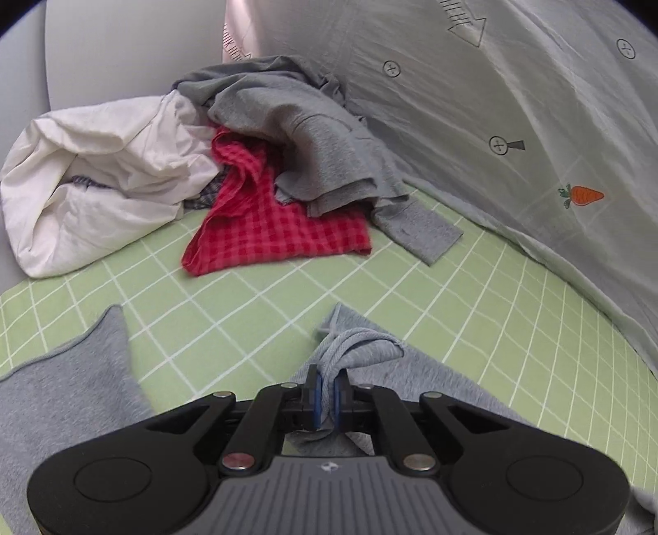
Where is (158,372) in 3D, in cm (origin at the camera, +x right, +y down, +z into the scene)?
(-12.2, 5.2, 19.4)

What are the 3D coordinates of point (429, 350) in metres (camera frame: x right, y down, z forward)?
(0.084, 0.041, 0.245)

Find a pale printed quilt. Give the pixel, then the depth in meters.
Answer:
(514, 124), 0.294 meters

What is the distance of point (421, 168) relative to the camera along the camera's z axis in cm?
42.1

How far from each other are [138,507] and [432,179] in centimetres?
48.0

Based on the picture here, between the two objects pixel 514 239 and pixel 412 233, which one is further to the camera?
pixel 514 239

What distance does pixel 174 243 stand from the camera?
278 mm

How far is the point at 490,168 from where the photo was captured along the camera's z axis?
1.171 ft

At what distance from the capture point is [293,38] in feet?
1.390

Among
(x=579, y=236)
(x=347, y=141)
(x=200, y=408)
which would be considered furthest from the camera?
(x=579, y=236)

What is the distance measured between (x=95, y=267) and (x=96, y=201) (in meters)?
0.066

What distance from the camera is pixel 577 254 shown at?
1.100 ft

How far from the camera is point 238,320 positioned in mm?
234

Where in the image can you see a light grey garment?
(61, 395)

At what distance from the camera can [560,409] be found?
222 millimetres

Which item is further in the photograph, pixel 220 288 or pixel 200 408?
pixel 220 288

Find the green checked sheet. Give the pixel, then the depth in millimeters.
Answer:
(255, 313), 242 millimeters

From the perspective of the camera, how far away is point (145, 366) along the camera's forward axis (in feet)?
0.636

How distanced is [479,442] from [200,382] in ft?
0.603

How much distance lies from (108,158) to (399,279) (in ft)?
1.150
